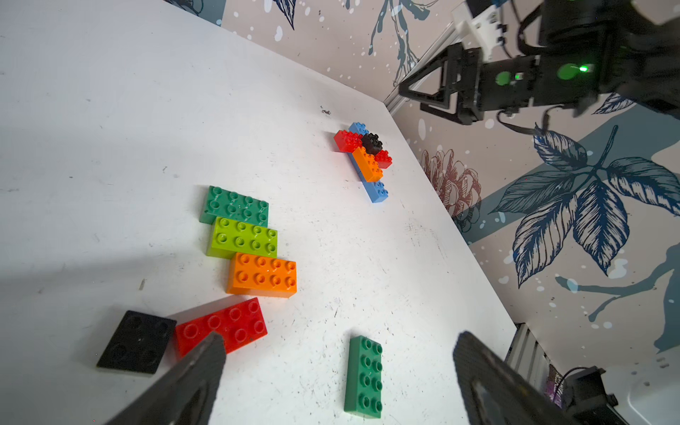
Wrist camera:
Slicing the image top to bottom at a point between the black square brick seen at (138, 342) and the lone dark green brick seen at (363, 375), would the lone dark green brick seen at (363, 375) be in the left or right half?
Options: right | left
right
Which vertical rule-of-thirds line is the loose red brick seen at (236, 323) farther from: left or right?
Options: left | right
right
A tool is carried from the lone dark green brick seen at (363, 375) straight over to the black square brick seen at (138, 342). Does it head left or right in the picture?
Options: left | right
left
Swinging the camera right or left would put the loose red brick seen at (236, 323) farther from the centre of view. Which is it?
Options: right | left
right
